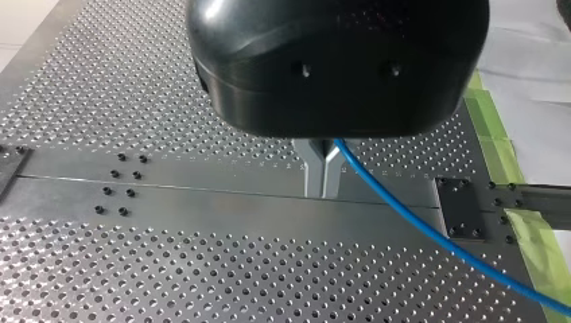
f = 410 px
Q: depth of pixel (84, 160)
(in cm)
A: 55.4
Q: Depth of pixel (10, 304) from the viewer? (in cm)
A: 43.8
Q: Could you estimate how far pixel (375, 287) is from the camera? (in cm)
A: 46.6
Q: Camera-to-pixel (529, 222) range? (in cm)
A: 54.1
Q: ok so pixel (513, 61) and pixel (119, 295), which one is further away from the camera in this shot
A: pixel (513, 61)
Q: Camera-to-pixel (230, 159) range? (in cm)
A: 57.0
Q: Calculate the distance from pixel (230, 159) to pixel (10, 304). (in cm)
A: 30.1
